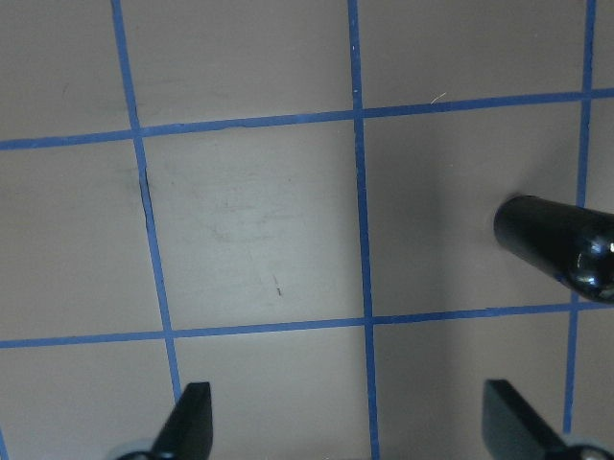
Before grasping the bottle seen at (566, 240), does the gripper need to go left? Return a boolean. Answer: false
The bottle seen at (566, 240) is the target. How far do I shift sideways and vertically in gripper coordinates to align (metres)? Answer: 0.208 m to the right and 0.025 m up
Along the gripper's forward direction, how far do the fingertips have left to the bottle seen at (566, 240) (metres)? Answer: 0.229 m
